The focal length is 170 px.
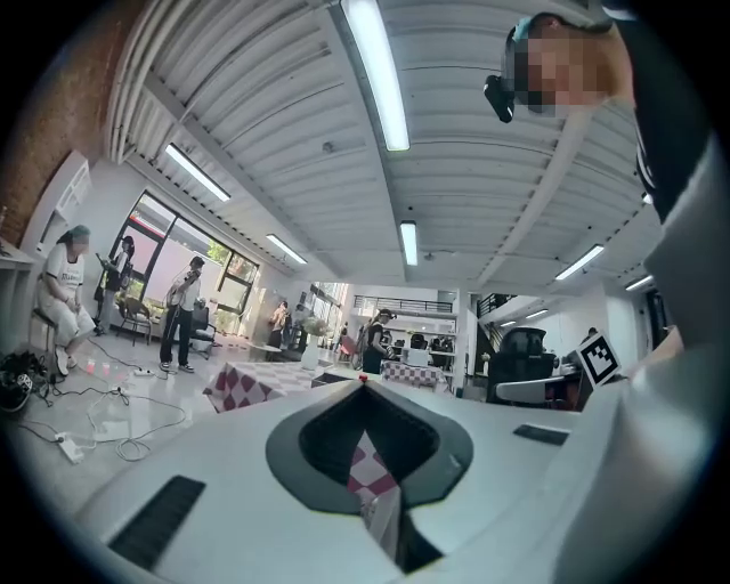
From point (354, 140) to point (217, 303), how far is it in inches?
166.92

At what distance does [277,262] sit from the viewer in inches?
192.33

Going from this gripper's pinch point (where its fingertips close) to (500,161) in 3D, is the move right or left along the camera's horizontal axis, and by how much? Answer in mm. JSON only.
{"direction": "right", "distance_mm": 1468}

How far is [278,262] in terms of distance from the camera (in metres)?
4.876

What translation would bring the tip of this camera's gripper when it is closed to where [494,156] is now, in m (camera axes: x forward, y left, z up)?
(1.213, -1.378, 1.510)

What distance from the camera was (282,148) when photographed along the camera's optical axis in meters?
1.649

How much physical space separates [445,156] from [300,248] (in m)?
3.610

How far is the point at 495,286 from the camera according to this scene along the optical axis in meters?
3.900

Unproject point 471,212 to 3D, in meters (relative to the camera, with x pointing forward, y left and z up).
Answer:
(2.190, -1.553, 1.160)

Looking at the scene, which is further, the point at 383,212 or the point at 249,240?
the point at 249,240

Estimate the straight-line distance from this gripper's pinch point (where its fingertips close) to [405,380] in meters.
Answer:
2.529

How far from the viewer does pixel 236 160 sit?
1.751m

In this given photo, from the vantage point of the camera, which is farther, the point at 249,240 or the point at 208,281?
the point at 249,240

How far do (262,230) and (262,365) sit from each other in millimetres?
3873

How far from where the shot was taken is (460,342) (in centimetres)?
370.0

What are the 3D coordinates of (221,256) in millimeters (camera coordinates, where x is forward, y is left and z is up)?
(3606, 3693, 895)

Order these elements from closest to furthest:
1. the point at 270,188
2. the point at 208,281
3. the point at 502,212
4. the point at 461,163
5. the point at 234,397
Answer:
the point at 234,397 → the point at 461,163 → the point at 502,212 → the point at 270,188 → the point at 208,281

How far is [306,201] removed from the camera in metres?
2.561

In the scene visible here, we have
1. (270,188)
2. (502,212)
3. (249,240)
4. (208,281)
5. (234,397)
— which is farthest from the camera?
(249,240)

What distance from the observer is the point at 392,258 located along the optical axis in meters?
3.880

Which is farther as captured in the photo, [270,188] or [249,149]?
[270,188]

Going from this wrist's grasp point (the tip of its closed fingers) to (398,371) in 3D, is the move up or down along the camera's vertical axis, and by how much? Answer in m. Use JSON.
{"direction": "down", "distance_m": 1.100}

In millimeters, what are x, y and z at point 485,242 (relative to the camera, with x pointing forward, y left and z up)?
(2728, -2171, 891)

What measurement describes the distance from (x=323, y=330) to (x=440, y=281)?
4072 millimetres

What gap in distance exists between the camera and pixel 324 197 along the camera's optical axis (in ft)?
8.033

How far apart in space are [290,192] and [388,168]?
1.577 metres

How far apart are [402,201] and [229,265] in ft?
14.522
